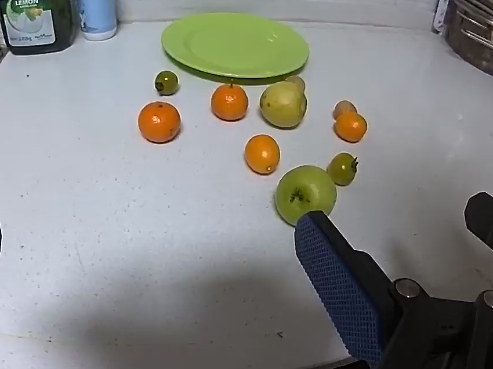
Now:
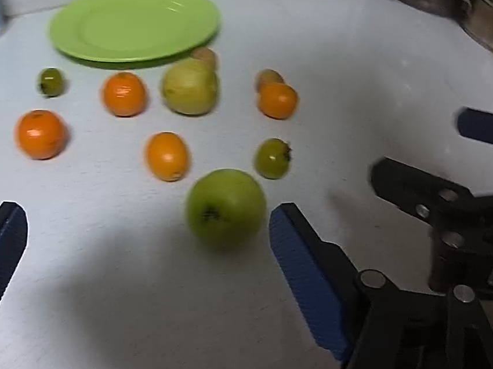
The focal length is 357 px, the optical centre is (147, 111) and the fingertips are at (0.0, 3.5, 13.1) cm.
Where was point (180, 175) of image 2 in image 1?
[271, 170]
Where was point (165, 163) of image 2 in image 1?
[261, 158]
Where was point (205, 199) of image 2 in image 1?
[293, 184]
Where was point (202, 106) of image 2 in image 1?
[292, 120]
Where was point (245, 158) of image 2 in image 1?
[322, 165]
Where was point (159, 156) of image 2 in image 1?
[258, 152]
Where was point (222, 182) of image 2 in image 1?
[307, 174]
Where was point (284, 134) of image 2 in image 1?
[353, 152]
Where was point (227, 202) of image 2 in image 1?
[310, 189]
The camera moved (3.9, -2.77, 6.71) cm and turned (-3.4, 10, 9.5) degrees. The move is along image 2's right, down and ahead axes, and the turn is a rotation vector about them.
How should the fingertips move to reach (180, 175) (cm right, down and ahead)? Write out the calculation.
Match in image 1: (271, 170)
Lens distortion: small
Without the rotation = (271, 170) rotated by (3.4, -10, -9.5) degrees = (210, 131)
Disparity in y = 131 − 175 = -44 px
Pixels from centre = 131 − 111 = 20 px
Depth = (focal length × move down − pixels from centre × move ahead) ÷ disparity = (357 × (-2.77) − 20 × 6.71) ÷ (-44) = (-988.89 − 134.2) ÷ (-44) = -1123.09 ÷ (-44) = 25.5 cm
Right of the camera = (x − centre x) × depth ÷ focal length = (180 − 147) × 25.5 ÷ 357 = 2.4 cm
Down from the camera = (y − centre y) × depth ÷ focal length = (175 − 111) × 25.5 ÷ 357 = 4.6 cm
Offset = (right, down, depth) − fingertips = (2.4, 4.6, 25.5) − (0.0, 3.5, 13.1) = (2.4, 1.1, 12.4) cm
Between the fingers? no
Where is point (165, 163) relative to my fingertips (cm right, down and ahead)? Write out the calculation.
Match in image 1: (261, 158)
Lens distortion: small
Without the rotation = (261, 158) rotated by (3.4, -10, -9.5) degrees = (199, 122)
Disparity in y = 122 − 163 = -41 px
Pixels from centre = 122 − 111 = 11 px
Depth = (focal length × move down − pixels from centre × move ahead) ÷ disparity = (357 × (-2.77) − 11 × 6.71) ÷ (-41) = (-988.89 − 73.81) ÷ (-41) = -1062.7 ÷ (-41) = 25.9 cm
Right of the camera = (x − centre x) × depth ÷ focal length = (165 − 147) × 25.9 ÷ 357 = 1.3 cm
Down from the camera = (y − centre y) × depth ÷ focal length = (163 − 111) × 25.9 ÷ 357 = 3.8 cm
Offset = (right, down, depth) − fingertips = (1.3, 3.8, 25.9) − (0.0, 3.5, 13.1) = (1.3, 0.3, 12.8) cm
Between the fingers? no
